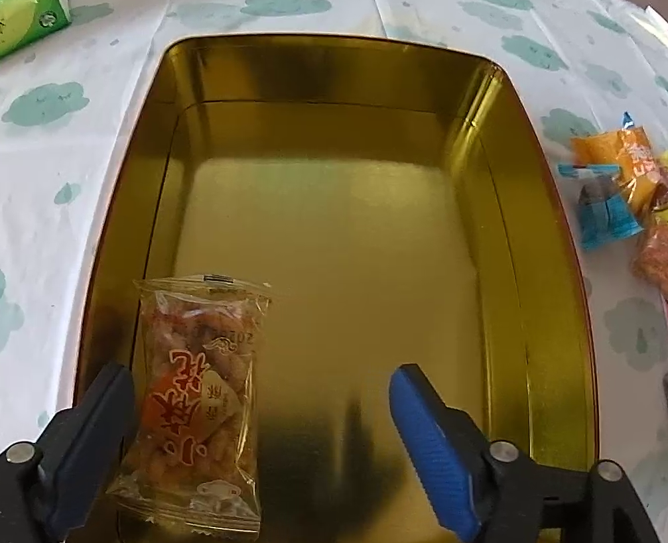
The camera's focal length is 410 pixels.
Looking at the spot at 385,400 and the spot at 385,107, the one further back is the spot at 385,107.
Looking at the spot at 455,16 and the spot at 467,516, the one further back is the spot at 455,16.
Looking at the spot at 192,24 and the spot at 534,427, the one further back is the spot at 192,24.
